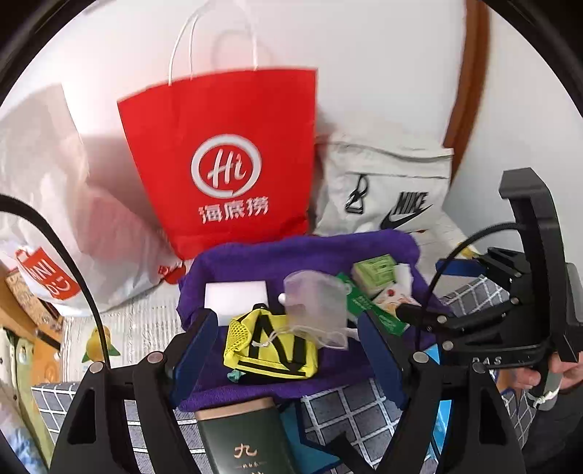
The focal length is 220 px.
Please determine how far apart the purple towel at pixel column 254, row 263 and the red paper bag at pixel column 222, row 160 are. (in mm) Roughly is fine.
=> 154mm
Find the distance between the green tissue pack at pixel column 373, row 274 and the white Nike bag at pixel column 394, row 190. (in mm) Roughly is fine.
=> 147mm
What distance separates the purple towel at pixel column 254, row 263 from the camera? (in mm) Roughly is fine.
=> 327mm
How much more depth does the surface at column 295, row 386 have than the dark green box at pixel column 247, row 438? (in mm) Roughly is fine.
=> 54mm
